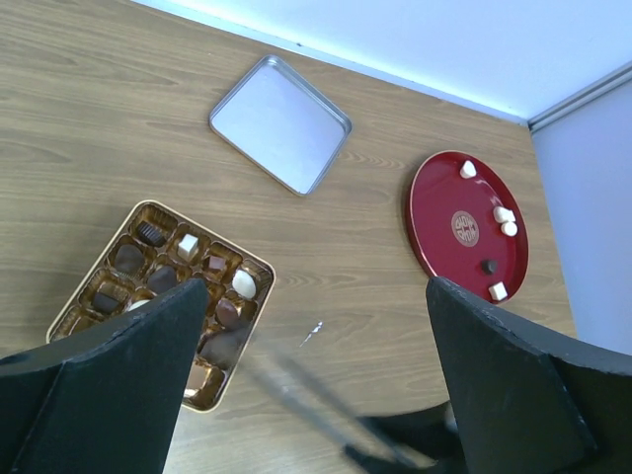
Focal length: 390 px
By how much, and which way, is the white sweet near (244, 285) off to the side of the gripper? Reply in plain English.
From here, 9.1 cm left.
By how much, and which way, is the chocolate near (163, 278) off to the side of the gripper? Reply in plain English.
From here, 17.7 cm left.
By how much, and which way, is the white cube near (188, 246) off to the side of the gripper? Reply in plain English.
From here, 15.2 cm left.
If the hand keeps moving straight where it points, how far until the fingertips are level with the white sweet near (244, 285)? Reply in plain English.
Close to 18.2 cm.
Determine if the end effector, advanced 12 cm along its pointing direction, would still be short of the white cube near (188, 246). Reply YES or NO.
YES
Robot self-check: advance 7.6 cm in gripper direction; still short of the chocolate near (163, 278)? Reply YES or NO.
YES
